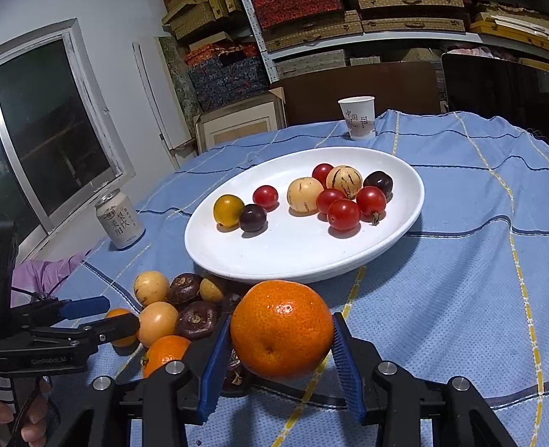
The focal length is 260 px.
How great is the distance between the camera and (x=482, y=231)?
6.94 inches

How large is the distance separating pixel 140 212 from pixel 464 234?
55.4 cm

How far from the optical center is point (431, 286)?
161 millimetres

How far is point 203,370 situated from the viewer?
0.239ft

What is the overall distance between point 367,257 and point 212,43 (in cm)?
182.9

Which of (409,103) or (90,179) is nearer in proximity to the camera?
(409,103)

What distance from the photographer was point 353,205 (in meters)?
0.222

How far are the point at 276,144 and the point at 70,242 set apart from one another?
116.8 centimetres

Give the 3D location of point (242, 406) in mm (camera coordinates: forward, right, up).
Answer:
(130, -21, -113)

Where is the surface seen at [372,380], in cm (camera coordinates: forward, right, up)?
(6.6, 3.1, -4.9)

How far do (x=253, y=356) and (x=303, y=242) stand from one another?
15.5cm

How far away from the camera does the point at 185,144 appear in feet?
5.298

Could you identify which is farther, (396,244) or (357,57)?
(357,57)

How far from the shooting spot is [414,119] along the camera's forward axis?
1.690ft

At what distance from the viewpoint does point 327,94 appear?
122.6 cm

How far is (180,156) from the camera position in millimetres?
1610

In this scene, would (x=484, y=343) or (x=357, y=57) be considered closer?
(x=484, y=343)

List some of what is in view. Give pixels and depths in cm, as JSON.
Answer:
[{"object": "mandarin", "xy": [281, 333], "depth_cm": 9.4}, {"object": "white plate", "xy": [281, 254], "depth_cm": 23.7}]
